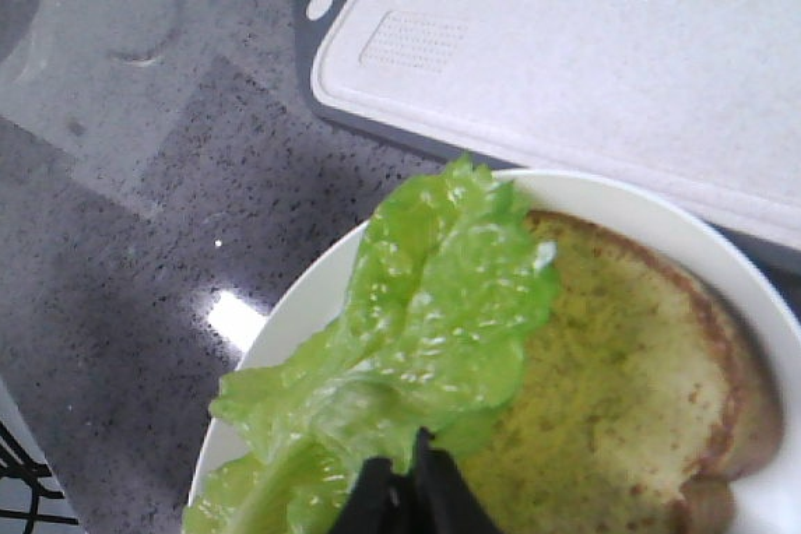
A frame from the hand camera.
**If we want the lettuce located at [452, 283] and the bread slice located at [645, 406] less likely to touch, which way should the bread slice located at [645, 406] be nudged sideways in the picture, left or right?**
right

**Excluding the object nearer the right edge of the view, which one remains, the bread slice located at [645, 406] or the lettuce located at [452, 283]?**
the lettuce

